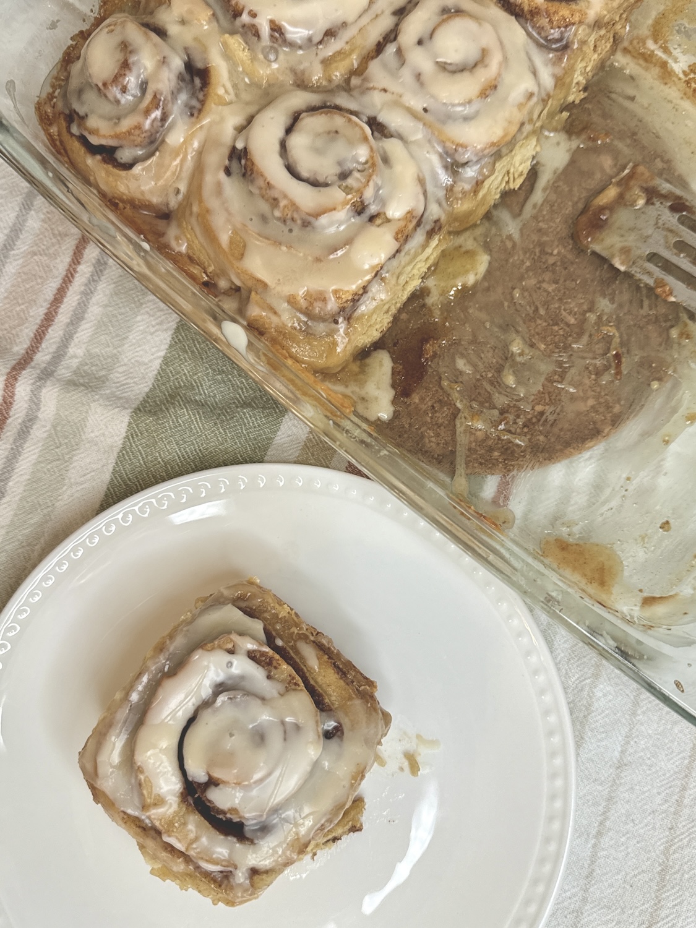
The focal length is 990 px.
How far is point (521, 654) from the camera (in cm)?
31.8
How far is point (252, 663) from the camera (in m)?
0.284
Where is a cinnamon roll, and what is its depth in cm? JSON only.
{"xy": [236, 747], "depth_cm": 27.7}
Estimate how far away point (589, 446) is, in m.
0.294
